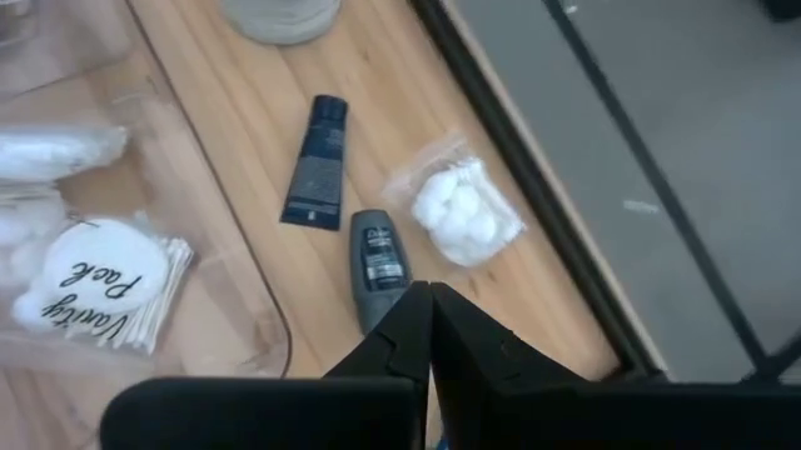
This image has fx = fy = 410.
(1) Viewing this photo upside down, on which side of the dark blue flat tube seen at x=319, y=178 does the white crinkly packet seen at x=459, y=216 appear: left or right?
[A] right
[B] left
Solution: [B]
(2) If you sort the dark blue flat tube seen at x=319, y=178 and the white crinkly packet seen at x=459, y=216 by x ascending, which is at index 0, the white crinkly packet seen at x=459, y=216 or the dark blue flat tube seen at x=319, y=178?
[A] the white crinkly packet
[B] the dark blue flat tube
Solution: [B]
